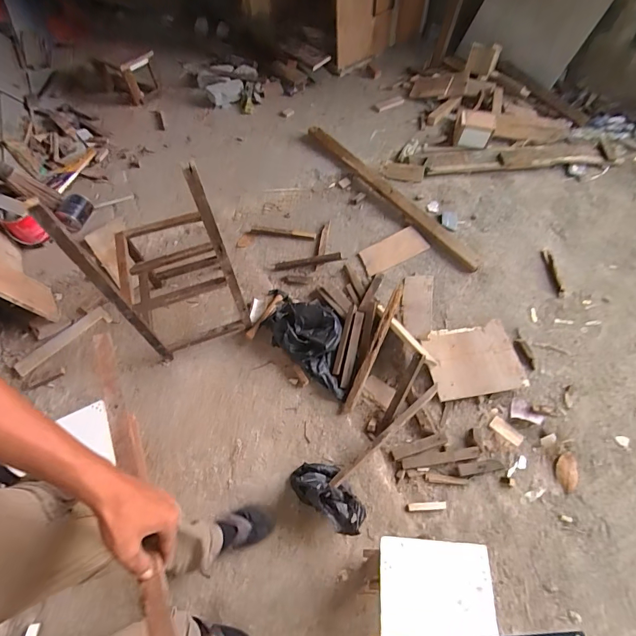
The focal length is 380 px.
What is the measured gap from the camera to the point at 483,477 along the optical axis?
1.103m

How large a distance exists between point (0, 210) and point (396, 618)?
1.949 metres

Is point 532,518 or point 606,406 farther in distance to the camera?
point 606,406

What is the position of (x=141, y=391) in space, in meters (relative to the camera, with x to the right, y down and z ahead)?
(-0.603, 0.250, 1.296)

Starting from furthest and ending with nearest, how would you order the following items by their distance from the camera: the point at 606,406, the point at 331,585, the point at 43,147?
the point at 43,147, the point at 606,406, the point at 331,585

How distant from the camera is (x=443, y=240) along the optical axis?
1587mm

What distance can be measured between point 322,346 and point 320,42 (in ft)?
6.855

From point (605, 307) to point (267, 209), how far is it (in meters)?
1.405

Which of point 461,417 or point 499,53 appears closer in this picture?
point 461,417

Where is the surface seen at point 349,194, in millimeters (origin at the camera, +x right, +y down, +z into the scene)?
(148, -582, 1785)

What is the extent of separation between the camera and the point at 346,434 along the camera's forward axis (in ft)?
3.918

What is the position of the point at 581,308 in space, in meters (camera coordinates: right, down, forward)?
(0.974, -0.034, 1.404)

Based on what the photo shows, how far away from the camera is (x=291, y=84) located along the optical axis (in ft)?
7.529

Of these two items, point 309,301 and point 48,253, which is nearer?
point 309,301

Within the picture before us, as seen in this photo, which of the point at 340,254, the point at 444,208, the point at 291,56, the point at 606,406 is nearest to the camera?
the point at 606,406

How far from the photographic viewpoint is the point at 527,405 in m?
1.204

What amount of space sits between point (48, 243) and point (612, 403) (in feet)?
7.289

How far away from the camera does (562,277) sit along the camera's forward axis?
58.00 inches

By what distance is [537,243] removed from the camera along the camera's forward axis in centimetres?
157.0

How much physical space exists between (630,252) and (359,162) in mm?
1194

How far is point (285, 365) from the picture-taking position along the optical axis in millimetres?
1308

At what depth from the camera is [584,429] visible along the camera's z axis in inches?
45.82

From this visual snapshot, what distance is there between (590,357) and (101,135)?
255.4 centimetres
